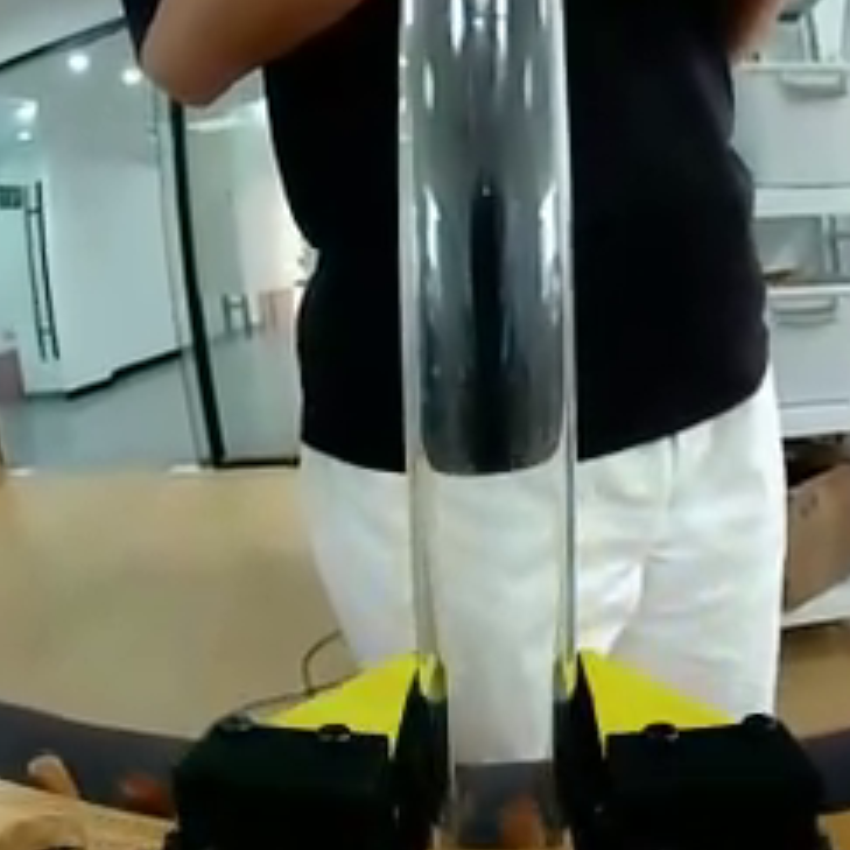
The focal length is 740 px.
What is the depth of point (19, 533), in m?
2.556
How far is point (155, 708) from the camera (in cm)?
148.7
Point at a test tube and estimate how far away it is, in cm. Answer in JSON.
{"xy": [484, 197], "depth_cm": 8.8}
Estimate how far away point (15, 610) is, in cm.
190.2
